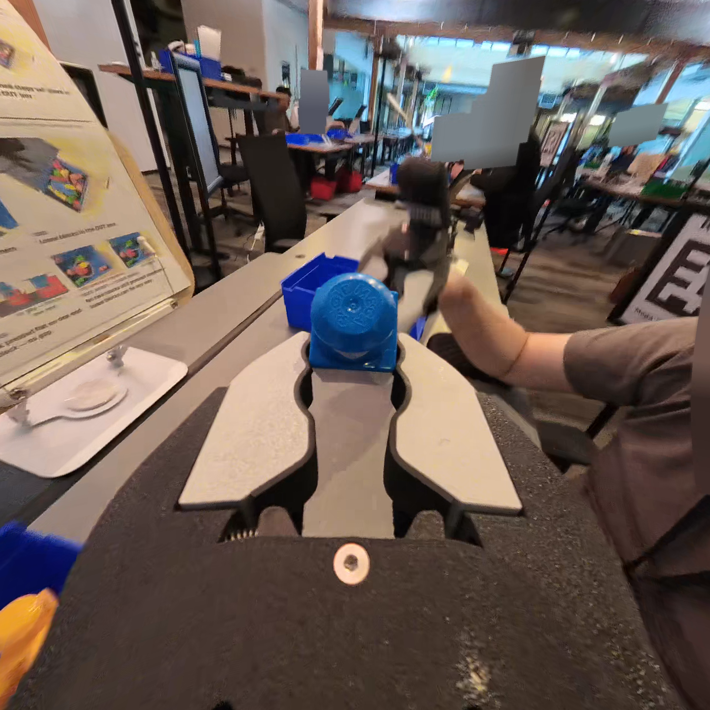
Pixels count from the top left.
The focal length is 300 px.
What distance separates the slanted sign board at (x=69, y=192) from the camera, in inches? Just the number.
12.9
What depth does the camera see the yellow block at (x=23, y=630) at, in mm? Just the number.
189
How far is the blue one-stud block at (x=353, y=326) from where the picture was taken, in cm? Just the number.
9.2
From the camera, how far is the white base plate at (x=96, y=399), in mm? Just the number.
433
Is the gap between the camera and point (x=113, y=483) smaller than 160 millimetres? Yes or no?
no
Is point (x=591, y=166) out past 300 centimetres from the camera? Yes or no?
yes
